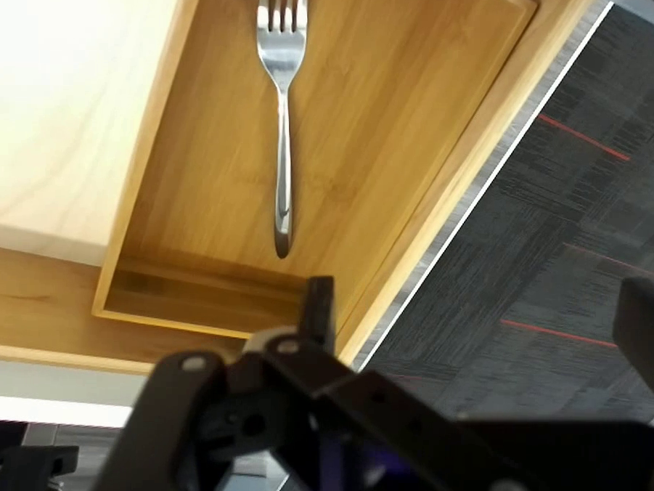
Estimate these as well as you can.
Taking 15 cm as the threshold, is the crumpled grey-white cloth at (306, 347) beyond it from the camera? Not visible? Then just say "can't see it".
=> can't see it
Judging from the image, how far is the surface at (74, 224) from the surface at (21, 253) (cm)? A rough figure will do. Reply in plain English.
=> That's roughly 4 cm.
